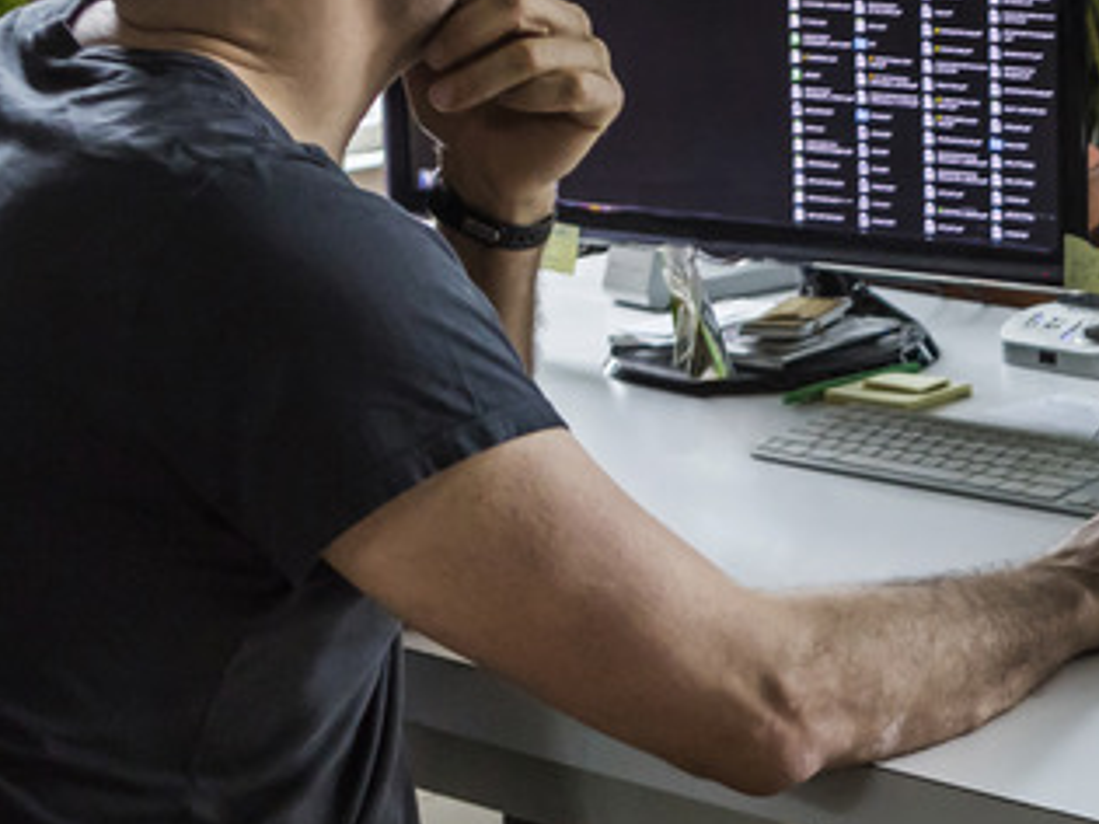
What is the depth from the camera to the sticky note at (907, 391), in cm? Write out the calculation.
Edge pixels: (825, 391), (972, 391)
Physical span parallel to the image plane ≈ 10.8 cm
Span in pixels = 972 - 825 = 147 px
Focal length ≈ 2740 px
Depth = focal length * physical span / span in pixels = 2740 * 10.8 / 147 = 201.3 cm
